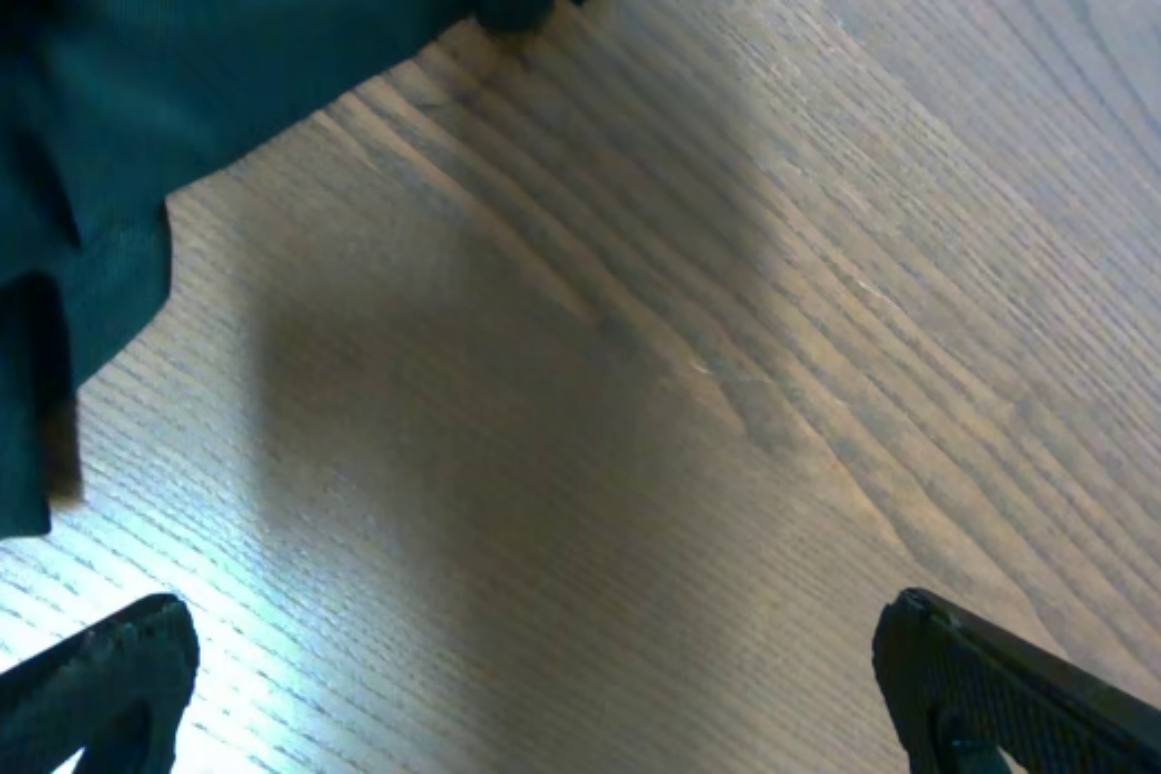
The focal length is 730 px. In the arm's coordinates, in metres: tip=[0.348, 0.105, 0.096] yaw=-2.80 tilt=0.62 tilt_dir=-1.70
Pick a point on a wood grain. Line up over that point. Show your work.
Wood grain: pixel (699, 328)
Going straight down, the gripper lands at: (413, 532)
Error right in the image ≈ 0.086 m
Error up in the image ≈ 0.061 m
Image right, in the arm's axes = (cos(yaw), sin(yaw)) = (cos(-2.80), sin(-2.80)) = (-0.942, -0.335)
Image up, in the arm's axes = (-sin(yaw), cos(yaw)) = (0.335, -0.942)
Move = error right × image right + error up × image up = 0.086 × (-0.942, -0.335) + 0.061 × (0.335, -0.942) = (-0.061, -0.086) m
Goal = tip + move = (0.348, 0.105) + (-0.061, -0.086) = (0.287, 0.019) m
Length of the move = √((-0.061)² + (-0.086)²) = 0.105 m
Lined up already (within 0.02 m)? 0.105 ≥ 0.02, so no
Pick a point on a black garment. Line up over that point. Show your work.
Black garment: pixel (41, 96)
Going straight down, the gripper lands at: (413, 532)
Error right in the image ≈ -0.089 m
Error up in the image ≈ 0.099 m
Image right, in the arm's axes = (cos(yaw), sin(yaw)) = (cos(-2.80), sin(-2.80)) = (-0.942, -0.335)
Image up, in the arm's axes = (-sin(yaw), cos(yaw)) = (0.335, -0.942)
Move = error right × image right + error up × image up = -0.089 × (-0.942, -0.335) + 0.099 × (0.335, -0.942) = (0.117, -0.063) m
Goal = tip + move = (0.348, 0.105) + (0.117, -0.063) = (0.465, 0.042) m
Length of the move = √(0.117² + (-0.063)²) = 0.133 m
Lined up already (within 0.02 m)? 0.133 ≥ 0.02, so no
